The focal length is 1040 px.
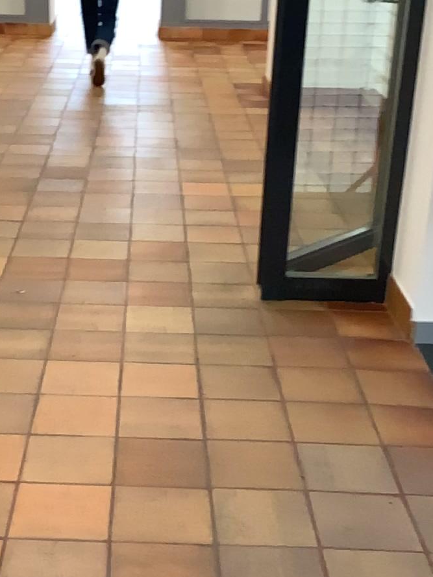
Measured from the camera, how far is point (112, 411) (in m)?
3.12

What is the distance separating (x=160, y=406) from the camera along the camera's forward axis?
3.17 metres

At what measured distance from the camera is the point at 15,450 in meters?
2.87

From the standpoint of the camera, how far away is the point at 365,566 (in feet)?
8.18

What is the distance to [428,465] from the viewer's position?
2.95m

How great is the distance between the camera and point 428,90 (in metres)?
3.42

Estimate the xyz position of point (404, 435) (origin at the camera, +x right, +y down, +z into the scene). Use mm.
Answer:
(542, 427, 3098)

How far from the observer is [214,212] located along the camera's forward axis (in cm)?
498

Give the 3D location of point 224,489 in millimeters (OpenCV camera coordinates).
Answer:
(19, 527, 2763)

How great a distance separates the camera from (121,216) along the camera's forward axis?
484cm

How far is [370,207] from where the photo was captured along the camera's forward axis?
15.6 ft
